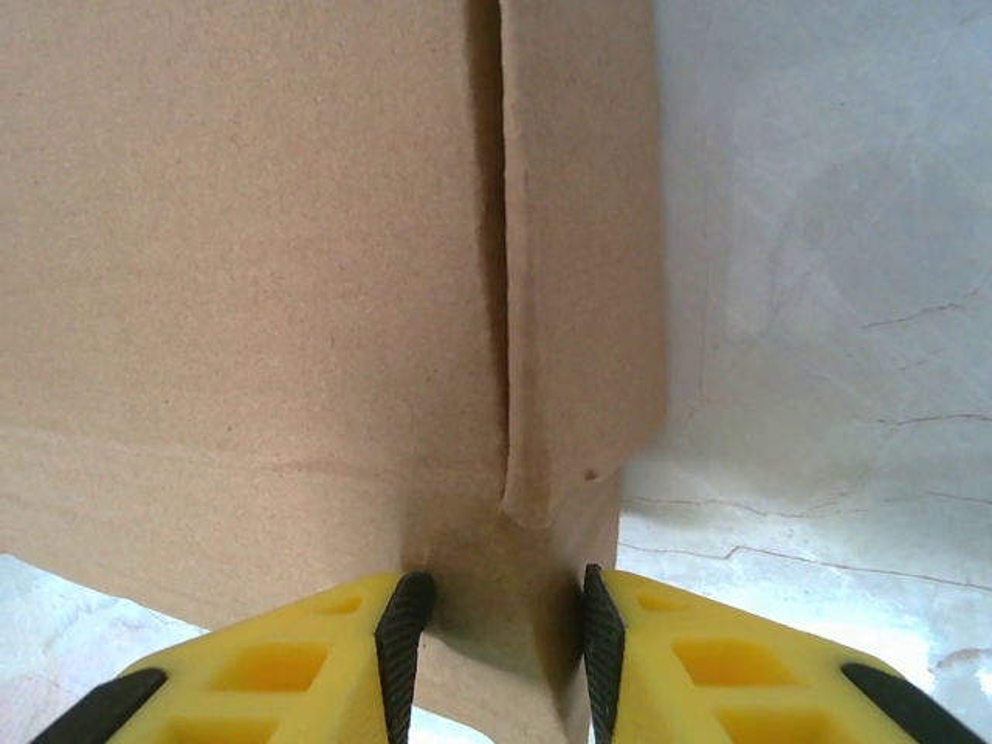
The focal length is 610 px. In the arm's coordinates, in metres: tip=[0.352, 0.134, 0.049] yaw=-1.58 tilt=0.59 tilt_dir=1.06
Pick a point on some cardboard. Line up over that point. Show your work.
Cardboard: pixel (332, 279)
Where the gripper would land: (498, 603)
Offset right in the image ~ -0.019 m
Offset up in the image ~ 0.049 m
Image right, in the arm's axes = (cos(yaw), sin(yaw)) = (cos(-1.58), sin(-1.58)) = (-0.009, -1.000)
Image up, in the arm's axes = (-sin(yaw), cos(yaw)) = (1.000, -0.009)
Move = offset right * image right + offset up * image up = -0.019 * (-0.009, -1.000) + 0.049 * (1.000, -0.009) = (0.049, 0.019) m
Target = tip + move = (0.352, 0.134) + (0.049, 0.019) = (0.401, 0.153) m
Distance to move = sqrt(0.049**2 + 0.019**2) = 0.053 m
Already lined up (within 0.02 m)? 0.053 >= 0.02, so no
